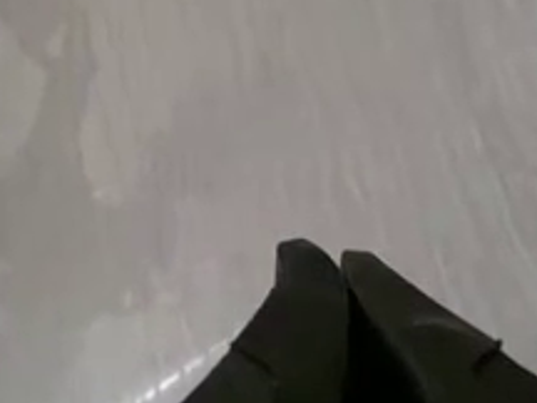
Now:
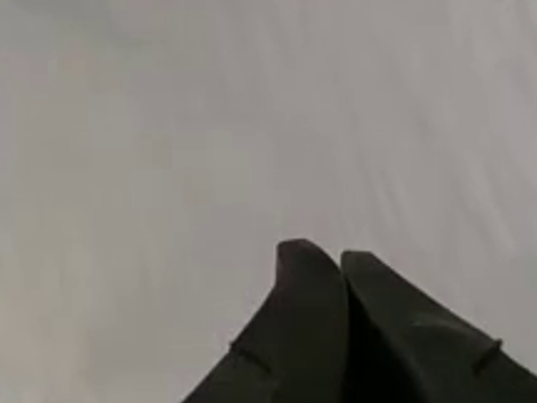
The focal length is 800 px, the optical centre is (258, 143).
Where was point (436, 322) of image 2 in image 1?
on the gripper
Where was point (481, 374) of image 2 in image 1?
on the gripper
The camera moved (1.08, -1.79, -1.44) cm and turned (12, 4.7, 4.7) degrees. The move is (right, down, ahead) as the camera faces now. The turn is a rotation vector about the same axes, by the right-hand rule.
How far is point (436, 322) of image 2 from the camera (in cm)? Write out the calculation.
In image 1: it moves with the camera, so can't triangulate
Estimated depth ≈ 8.1 cm
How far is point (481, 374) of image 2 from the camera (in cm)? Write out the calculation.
In image 1: it moves with the camera, so can't triangulate
Estimated depth ≈ 6.9 cm
